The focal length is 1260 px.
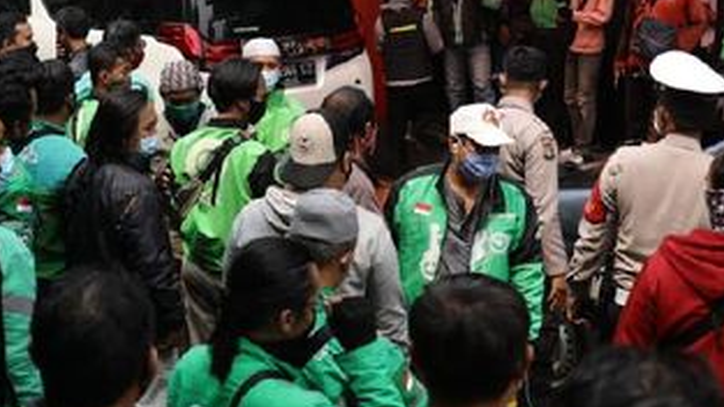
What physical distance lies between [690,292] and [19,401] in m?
1.97

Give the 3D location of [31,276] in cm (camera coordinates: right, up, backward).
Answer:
(-100, -22, -377)

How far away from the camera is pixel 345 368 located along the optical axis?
3.17 meters

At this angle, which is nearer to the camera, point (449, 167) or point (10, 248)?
point (10, 248)

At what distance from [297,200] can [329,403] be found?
1.11 meters

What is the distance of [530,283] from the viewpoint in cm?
465

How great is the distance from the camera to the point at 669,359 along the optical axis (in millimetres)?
2016

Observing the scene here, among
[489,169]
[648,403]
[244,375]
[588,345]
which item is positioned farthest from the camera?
[588,345]

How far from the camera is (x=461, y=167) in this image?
4611 mm

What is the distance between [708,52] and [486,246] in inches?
304

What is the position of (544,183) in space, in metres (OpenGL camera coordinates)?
(0.78, 0.09, -5.46)

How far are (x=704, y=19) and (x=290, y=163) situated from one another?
25.2 feet

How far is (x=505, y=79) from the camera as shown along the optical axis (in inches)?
222

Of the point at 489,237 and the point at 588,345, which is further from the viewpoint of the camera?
the point at 588,345

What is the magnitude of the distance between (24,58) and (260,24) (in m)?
4.30

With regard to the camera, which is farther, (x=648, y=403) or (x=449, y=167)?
(x=449, y=167)

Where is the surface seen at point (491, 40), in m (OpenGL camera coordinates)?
(1.25, 1.58, -12.27)

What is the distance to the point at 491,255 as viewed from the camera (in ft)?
15.0

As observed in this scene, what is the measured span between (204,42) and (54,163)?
16.0 feet

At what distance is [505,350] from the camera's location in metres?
2.52

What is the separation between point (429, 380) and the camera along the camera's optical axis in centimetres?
255

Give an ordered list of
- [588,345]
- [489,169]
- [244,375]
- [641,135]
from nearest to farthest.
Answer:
[244,375] → [489,169] → [588,345] → [641,135]

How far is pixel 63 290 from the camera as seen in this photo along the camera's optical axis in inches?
100
